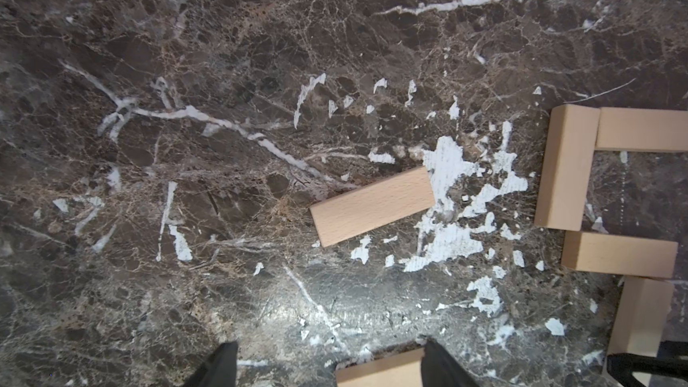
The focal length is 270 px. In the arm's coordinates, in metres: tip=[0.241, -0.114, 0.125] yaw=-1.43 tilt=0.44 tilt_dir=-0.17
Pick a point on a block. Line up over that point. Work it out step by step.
Block: pixel (356, 212)
Going straight down, the gripper lands at: (309, 268)
Offset right in the image ~ 0.032 m
Offset up in the image ~ 0.042 m
Image right, in the arm's axes = (cos(yaw), sin(yaw)) = (cos(-1.43), sin(-1.43)) = (0.140, -0.990)
Image up, in the arm's axes = (-sin(yaw), cos(yaw)) = (0.990, 0.140)
Move = offset right * image right + offset up * image up = 0.032 * (0.140, -0.990) + 0.042 * (0.990, 0.140) = (0.046, -0.026) m
New position = tip + move = (0.241, -0.114) + (0.046, -0.026) = (0.287, -0.140) m
Length of the move = sqrt(0.046**2 + (-0.026)**2) = 0.053 m
Lined up to begin with (within 0.02 m)? 0.053 >= 0.02, so no
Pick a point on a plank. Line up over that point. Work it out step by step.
Plank: pixel (380, 384)
Going straight down, the gripper lands at: (309, 268)
Offset right in the image ~ 0.053 m
Offset up in the image ~ -0.083 m
Image right, in the arm's axes = (cos(yaw), sin(yaw)) = (cos(-1.43), sin(-1.43)) = (0.140, -0.990)
Image up, in the arm's axes = (-sin(yaw), cos(yaw)) = (0.990, 0.140)
Move = offset right * image right + offset up * image up = 0.053 * (0.140, -0.990) + (-0.083) * (0.990, 0.140) = (-0.075, -0.064) m
New position = tip + move = (0.241, -0.114) + (-0.075, -0.064) = (0.166, -0.178) m
Length of the move = sqrt((-0.075)**2 + (-0.064)**2) = 0.099 m
Lined up to begin with (within 0.02 m)? 0.099 >= 0.02, so no
